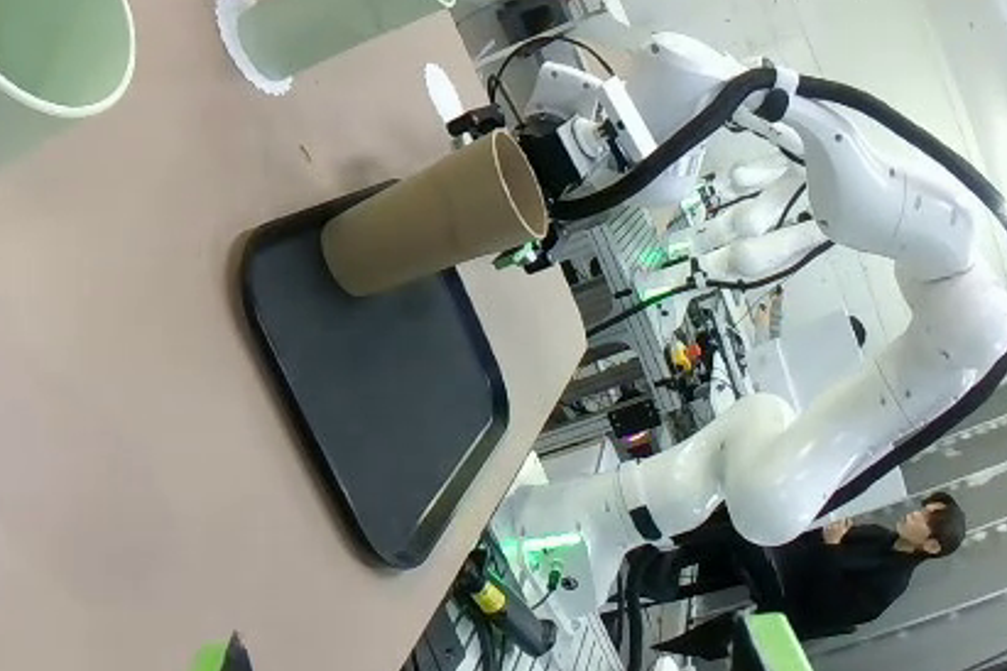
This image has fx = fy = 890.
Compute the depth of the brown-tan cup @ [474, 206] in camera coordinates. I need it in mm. 602 millimetres
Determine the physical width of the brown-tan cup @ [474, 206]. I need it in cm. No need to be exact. 7 centimetres
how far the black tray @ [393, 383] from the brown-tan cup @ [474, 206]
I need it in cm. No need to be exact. 17 centimetres
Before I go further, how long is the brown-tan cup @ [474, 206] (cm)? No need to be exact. 17 centimetres
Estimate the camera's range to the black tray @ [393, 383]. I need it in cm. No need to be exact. 69 centimetres
